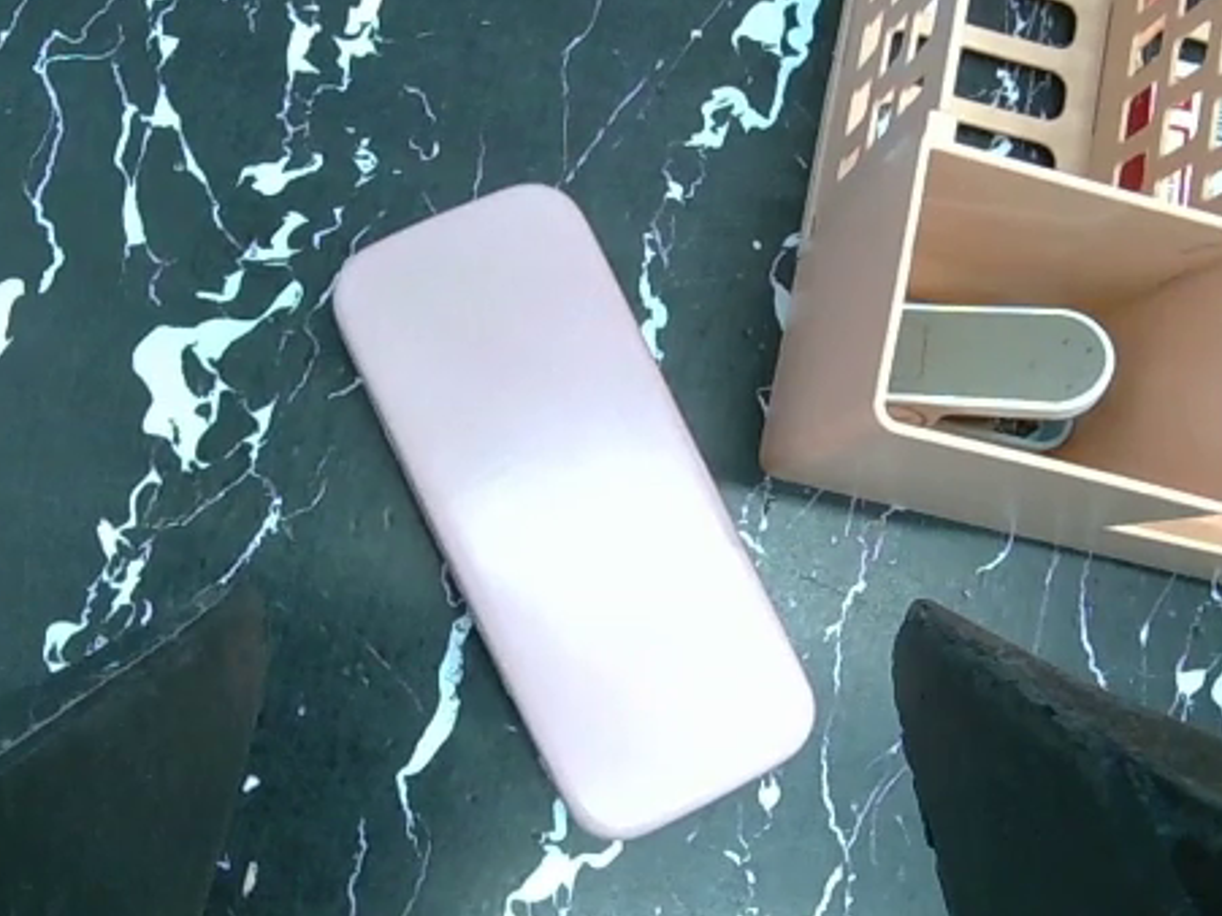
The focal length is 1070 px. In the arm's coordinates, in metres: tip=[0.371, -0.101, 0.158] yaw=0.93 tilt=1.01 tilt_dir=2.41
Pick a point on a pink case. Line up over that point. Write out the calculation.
Pink case: pixel (635, 635)
Where the gripper would land: (521, 614)
Gap right in the image ≈ 0.028 m
Gap up in the image ≈ -0.005 m
Image right, in the arm's axes = (cos(yaw), sin(yaw)) = (cos(0.93), sin(0.93)) = (0.598, 0.802)
Image up, in the arm's axes = (-sin(yaw), cos(yaw)) = (-0.802, 0.598)
Move = gap right · image right + gap up · image up = 0.028 · (0.598, 0.802) + (-0.005) · (-0.802, 0.598) = (0.021, 0.019) m
Goal = tip + move = (0.371, -0.101) + (0.021, 0.019) = (0.392, -0.082) m
Length of the move = √(0.021² + 0.019²) = 0.028 m
Lined up to begin with (within 0.02 m)? 0.028 ≥ 0.02, so no
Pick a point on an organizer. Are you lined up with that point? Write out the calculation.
Organizer: pixel (1098, 31)
Where the gripper would land: (521, 614)
Gap right in the image ≈ 0.175 m
Gap up in the image ≈ 0.177 m
Image right, in the arm's axes = (cos(yaw), sin(yaw)) = (cos(0.93), sin(0.93)) = (0.598, 0.802)
Image up, in the arm's axes = (-sin(yaw), cos(yaw)) = (-0.802, 0.598)
Move = gap right · image right + gap up · image up = 0.175 · (0.598, 0.802) + 0.177 · (-0.802, 0.598) = (-0.037, 0.246) m
Goal = tip + move = (0.371, -0.101) + (-0.037, 0.246) = (0.334, 0.145) m
Length of the move = √((-0.037)² + 0.246²) = 0.249 m
Lined up (within 0.02 m)? 0.249 ≥ 0.02, so no
